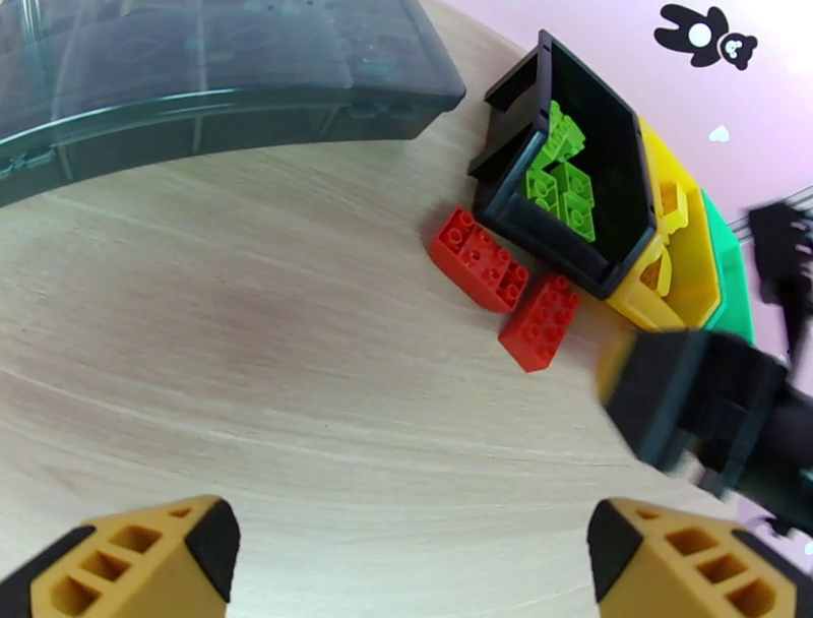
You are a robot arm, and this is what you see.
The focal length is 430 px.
To slide the yellow bin at (659, 299) away from the centre of the photo, which side of it should I push, left or right?
Left
To spot the yellow bin at (659, 299) near the end of an edge-to-edge sweep of the photo, should the sweep begin at the left or right edge?
Left
